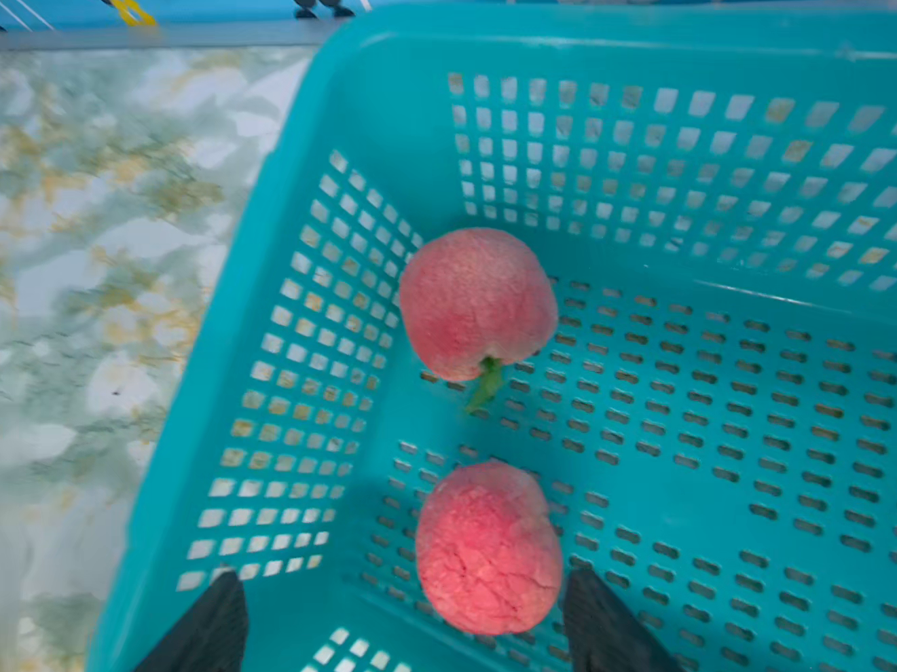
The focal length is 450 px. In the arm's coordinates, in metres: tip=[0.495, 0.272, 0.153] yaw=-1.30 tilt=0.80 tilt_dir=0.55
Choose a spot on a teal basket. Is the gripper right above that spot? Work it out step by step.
Teal basket: at (749, 175)
Going straight down, the gripper lands at: (451, 551)
Offset right in the image ≈ 0.113 m
Offset up in the image ≈ 0.124 m
Image right, in the arm's axes = (cos(yaw), sin(yaw)) = (cos(-1.30), sin(-1.30)) = (0.267, -0.964)
Image up, in the arm's axes = (-sin(yaw), cos(yaw)) = (0.964, 0.267)
Move = offset right × image right + offset up × image up = 0.113 × (0.267, -0.964) + 0.124 × (0.964, 0.267) = (0.150, -0.076) m
Target = tip + move = (0.495, 0.272) + (0.150, -0.076) = (0.645, 0.196) m
Length of the move = √(0.150² + (-0.076)²) = 0.168 m
Lined up (within 0.02 m)? 0.168 ≥ 0.02, so no
